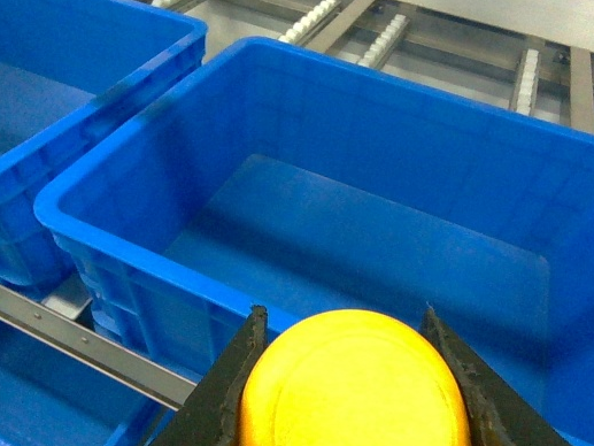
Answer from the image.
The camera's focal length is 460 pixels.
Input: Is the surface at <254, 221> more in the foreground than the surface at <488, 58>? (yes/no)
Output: Yes
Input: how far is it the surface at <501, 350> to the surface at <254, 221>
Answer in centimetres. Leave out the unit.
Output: 29.7
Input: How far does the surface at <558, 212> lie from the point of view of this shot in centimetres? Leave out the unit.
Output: 49.2
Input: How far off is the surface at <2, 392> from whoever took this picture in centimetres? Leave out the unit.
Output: 88.4
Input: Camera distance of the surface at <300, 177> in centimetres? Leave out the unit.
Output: 59.2
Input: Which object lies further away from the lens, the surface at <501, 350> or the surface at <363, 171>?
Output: surface at <363, 171>
